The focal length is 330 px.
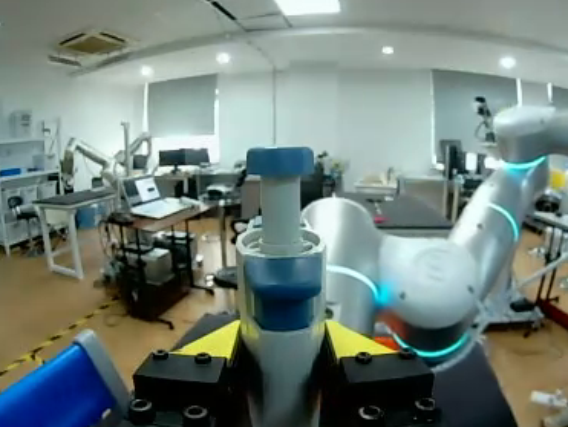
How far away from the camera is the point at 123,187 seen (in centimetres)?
205.2

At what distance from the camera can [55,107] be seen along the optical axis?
392.4 cm

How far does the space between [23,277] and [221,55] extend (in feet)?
12.60

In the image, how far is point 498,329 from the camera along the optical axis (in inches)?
70.80

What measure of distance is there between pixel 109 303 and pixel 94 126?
3.83 m

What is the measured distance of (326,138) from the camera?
200.73 inches

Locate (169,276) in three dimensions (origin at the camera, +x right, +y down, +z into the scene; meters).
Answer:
(-0.970, 0.538, 2.604)

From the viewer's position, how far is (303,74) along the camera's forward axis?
4951 mm

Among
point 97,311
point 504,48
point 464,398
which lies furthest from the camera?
point 504,48

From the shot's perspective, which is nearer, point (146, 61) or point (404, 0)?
point (404, 0)

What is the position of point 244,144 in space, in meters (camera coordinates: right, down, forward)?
(-0.688, -1.190, 5.517)

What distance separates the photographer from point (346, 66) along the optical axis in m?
4.85

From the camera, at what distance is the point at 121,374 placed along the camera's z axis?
4.853 feet

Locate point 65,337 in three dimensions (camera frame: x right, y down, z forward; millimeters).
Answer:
(-1468, 852, 1713)

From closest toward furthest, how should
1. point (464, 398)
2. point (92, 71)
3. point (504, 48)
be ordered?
1. point (464, 398)
2. point (504, 48)
3. point (92, 71)

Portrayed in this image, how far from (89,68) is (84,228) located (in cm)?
248.7

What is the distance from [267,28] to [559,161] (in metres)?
5.19

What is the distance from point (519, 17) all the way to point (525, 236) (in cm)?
306.5

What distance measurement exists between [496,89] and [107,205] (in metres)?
6.42

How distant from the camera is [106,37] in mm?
3009

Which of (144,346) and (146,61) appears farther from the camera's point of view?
(146,61)

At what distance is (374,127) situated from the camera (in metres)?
4.98

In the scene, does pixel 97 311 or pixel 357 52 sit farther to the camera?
pixel 357 52
